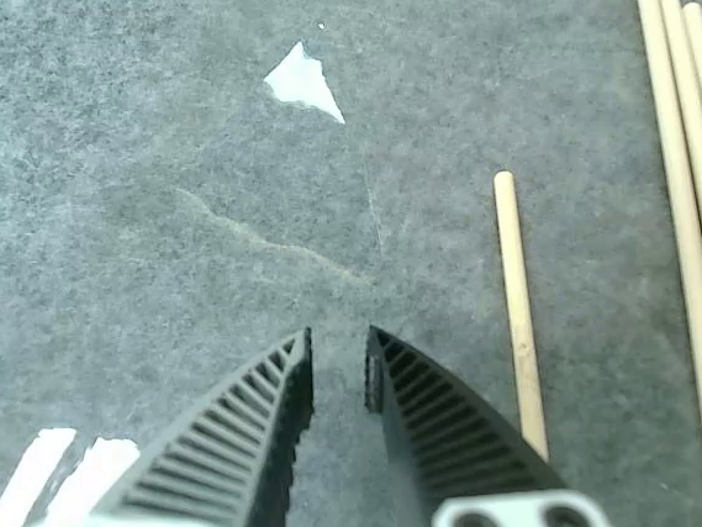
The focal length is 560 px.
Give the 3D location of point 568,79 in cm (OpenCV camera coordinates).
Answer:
(6.6, -5.6, 16.7)

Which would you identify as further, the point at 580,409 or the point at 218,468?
the point at 580,409

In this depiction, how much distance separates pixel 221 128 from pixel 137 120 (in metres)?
0.026

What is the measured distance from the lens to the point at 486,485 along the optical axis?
0.085m

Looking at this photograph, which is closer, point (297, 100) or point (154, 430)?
point (154, 430)

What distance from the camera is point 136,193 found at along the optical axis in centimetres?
16.5

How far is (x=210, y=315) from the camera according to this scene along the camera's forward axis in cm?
15.4

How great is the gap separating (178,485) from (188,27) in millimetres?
146

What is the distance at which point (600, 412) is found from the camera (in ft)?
0.469

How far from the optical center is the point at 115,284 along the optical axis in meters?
0.158

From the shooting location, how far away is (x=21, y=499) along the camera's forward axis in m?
0.144

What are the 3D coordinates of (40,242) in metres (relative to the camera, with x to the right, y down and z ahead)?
(-0.089, -0.006, 0.162)

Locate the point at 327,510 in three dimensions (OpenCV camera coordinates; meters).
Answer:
(-0.006, 0.061, 0.140)

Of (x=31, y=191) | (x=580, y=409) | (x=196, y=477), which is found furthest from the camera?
(x=31, y=191)

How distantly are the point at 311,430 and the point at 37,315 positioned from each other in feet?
0.271

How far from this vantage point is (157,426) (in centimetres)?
14.7

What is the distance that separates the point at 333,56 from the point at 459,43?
0.039 m

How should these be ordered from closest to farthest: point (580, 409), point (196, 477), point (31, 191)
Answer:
point (196, 477)
point (580, 409)
point (31, 191)

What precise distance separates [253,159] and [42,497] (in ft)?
0.346

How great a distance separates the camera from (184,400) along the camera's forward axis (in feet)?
0.488

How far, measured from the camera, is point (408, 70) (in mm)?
171

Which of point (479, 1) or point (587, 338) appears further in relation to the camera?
point (479, 1)

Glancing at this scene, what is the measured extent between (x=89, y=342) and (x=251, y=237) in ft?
0.170
